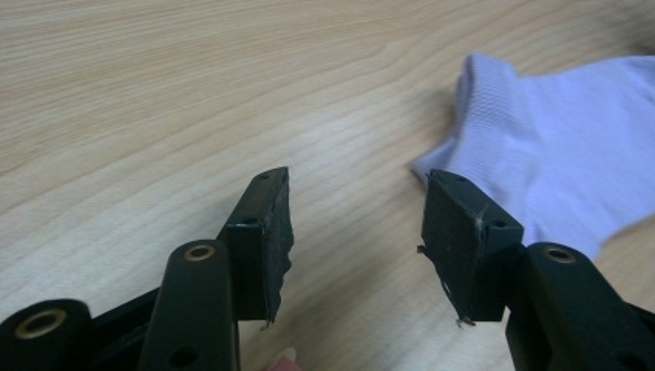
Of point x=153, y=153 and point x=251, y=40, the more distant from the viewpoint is point x=251, y=40.
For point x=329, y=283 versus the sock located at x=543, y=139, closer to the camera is point x=329, y=283.
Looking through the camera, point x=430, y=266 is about 0.124 m away.
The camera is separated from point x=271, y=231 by 0.076 m.
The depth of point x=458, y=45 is 0.189 m.
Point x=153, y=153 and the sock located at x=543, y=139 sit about 0.173 m from each other.
